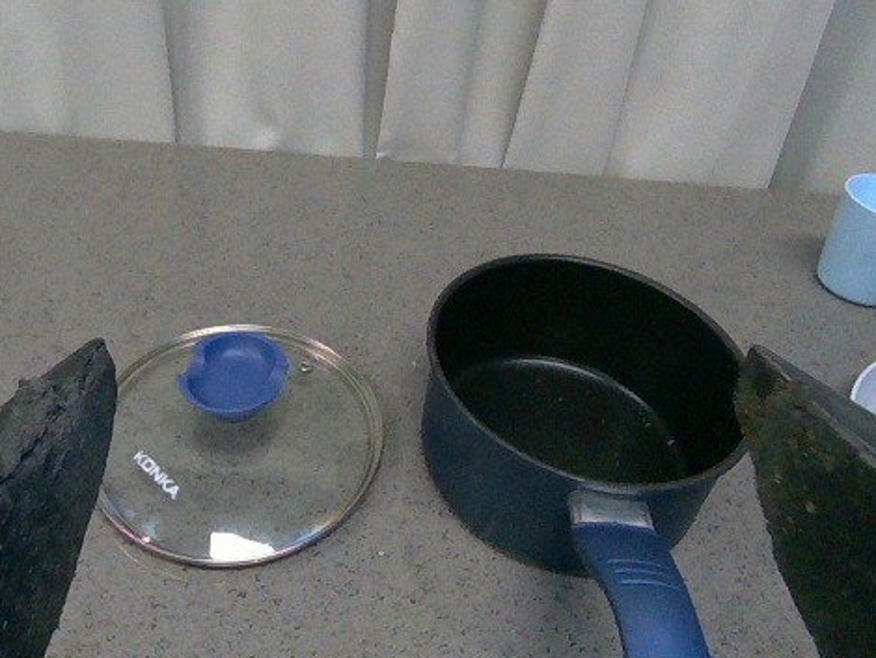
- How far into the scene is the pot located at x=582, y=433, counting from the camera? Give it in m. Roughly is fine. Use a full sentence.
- From the viewpoint of this photo, the pot is 0.45 m away.
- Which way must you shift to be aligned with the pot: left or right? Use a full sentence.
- To bring the tool in line with the pot, nudge it right.
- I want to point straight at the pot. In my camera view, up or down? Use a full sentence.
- Seen from the hand camera, aiming at the pot calls for a shift down.
